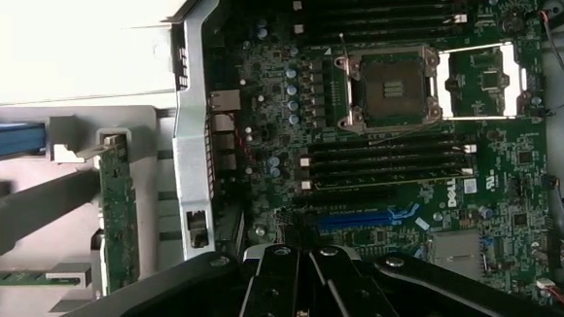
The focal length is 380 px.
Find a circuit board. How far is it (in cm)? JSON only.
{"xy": [309, 127], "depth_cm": 34.8}
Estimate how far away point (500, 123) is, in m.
0.351
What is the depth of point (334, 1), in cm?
34.0
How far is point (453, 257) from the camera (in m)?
0.349
